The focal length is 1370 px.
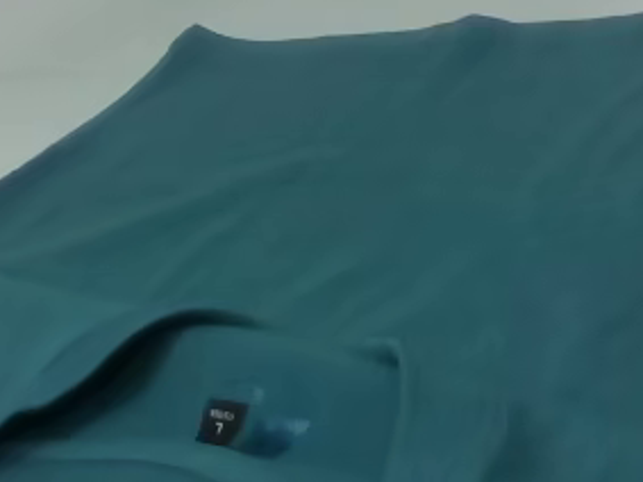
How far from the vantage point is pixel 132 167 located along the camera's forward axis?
63.0 centimetres

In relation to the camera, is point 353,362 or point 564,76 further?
point 564,76

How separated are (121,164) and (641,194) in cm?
26.5

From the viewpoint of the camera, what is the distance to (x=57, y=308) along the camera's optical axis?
51.3cm

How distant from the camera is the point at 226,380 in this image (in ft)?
1.430

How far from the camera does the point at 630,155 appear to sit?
0.485 meters

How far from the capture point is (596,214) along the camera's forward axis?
456mm

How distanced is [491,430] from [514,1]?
0.336 metres

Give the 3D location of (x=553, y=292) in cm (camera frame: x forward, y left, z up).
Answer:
(42.4, -7.0, -1.5)

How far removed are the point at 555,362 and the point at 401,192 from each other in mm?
142

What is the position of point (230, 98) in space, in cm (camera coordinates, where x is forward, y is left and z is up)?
(66.8, 4.4, 6.9)

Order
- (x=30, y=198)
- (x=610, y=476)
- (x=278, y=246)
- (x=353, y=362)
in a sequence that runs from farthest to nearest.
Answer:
(x=30, y=198)
(x=278, y=246)
(x=353, y=362)
(x=610, y=476)

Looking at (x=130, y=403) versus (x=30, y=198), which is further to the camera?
(x=30, y=198)

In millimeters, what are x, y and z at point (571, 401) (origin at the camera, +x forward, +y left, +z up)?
(372, -66, -43)

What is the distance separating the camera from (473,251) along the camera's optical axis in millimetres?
460

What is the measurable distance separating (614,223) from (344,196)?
119mm

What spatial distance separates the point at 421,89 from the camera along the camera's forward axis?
60.0 centimetres

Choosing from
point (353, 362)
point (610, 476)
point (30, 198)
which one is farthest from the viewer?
point (30, 198)

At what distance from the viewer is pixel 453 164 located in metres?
0.523

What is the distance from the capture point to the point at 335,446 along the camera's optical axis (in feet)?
1.284

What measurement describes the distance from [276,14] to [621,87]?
275 millimetres

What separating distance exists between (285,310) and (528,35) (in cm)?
21.5
